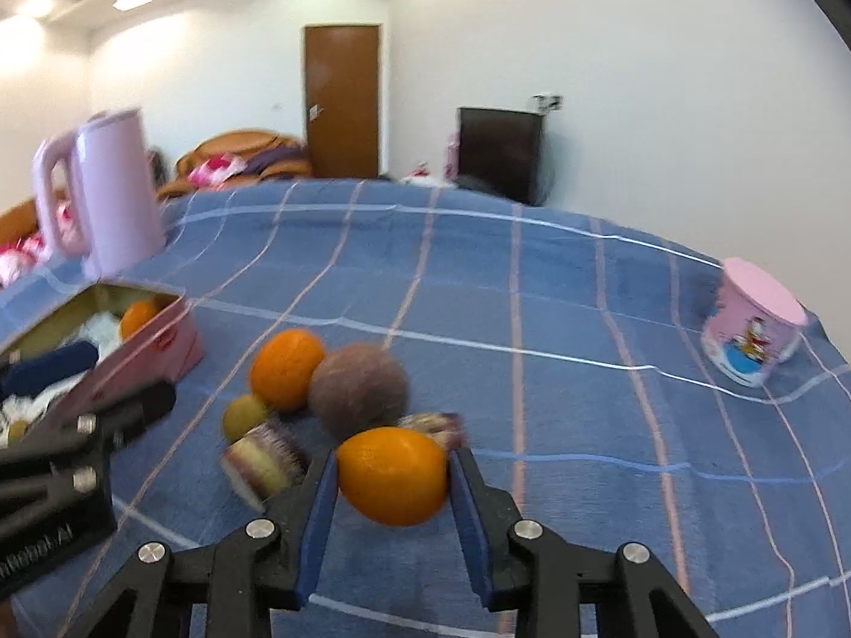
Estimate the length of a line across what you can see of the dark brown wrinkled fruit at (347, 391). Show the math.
Real span ≈ 4.6 cm
Edges: (308, 403), (406, 374)
Span in pixels = √((406 − 308)² + (403 − 374)²) = 102 px
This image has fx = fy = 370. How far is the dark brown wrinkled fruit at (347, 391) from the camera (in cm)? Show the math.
Depth = focal length × real span ÷ span in pixels = 370 × 4.6 ÷ 102 = 16.7 cm
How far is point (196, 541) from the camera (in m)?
0.134
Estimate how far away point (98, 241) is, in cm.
34.7
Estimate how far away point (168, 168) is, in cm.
320.3
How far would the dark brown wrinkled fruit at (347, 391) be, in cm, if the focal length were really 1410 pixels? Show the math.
Depth = focal length × real span ÷ span in pixels = 1410 × 4.6 ÷ 102 = 63.6 cm
